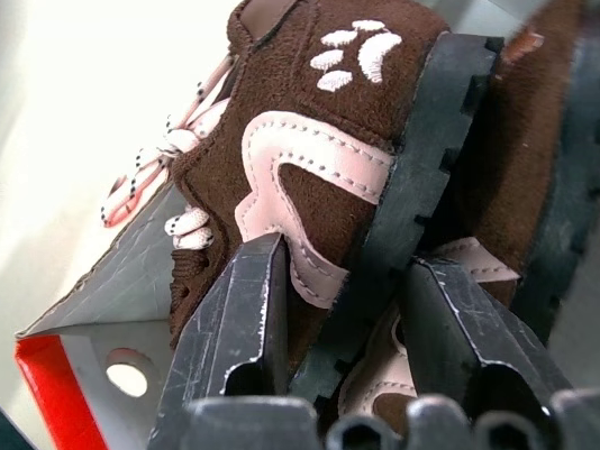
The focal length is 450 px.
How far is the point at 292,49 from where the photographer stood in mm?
104

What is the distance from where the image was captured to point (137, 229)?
149 mm

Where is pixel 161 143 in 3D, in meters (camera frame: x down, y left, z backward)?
(-0.026, 0.044, -0.143)

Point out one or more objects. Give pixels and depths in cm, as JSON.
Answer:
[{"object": "shoes", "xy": [327, 181], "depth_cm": 10.4}]

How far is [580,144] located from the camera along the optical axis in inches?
3.61

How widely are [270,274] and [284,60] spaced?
0.170 feet

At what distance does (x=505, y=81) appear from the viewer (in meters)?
0.093

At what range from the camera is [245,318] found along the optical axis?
0.221 feet

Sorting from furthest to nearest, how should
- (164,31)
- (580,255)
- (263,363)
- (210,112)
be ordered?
(164,31) > (210,112) > (580,255) > (263,363)

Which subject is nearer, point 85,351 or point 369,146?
point 369,146

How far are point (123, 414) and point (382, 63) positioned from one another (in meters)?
0.126

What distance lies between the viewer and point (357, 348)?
97 millimetres

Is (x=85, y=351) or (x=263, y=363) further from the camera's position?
(x=85, y=351)

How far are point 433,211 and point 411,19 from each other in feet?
0.145

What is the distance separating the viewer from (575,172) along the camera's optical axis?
0.302 feet

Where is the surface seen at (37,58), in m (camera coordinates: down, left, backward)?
(-0.100, 0.158, -0.273)

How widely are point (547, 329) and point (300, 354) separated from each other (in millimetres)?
54

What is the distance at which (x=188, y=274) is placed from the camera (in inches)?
4.96
